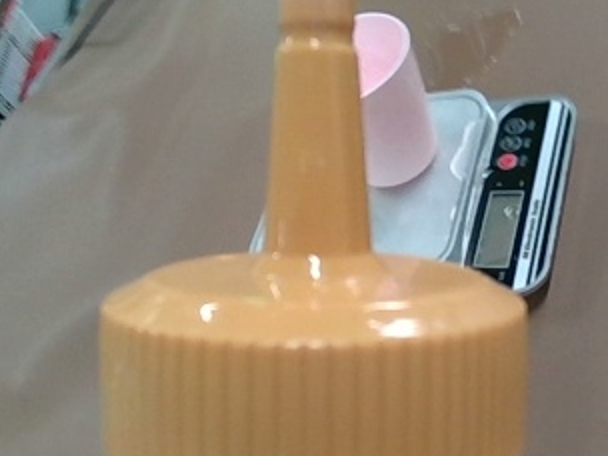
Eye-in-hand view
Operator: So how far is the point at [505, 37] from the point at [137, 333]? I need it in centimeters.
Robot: I get 54.6 cm.
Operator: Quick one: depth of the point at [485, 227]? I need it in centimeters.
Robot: It's roughly 45.6 cm from the lens.
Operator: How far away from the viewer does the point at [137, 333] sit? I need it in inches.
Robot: Roughly 3.0 in from the viewpoint.
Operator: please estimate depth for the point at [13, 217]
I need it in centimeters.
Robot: It's roughly 74.8 cm from the lens.
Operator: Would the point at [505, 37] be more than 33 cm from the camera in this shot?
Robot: Yep
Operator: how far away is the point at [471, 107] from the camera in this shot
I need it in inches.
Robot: The depth is 19.7 in.
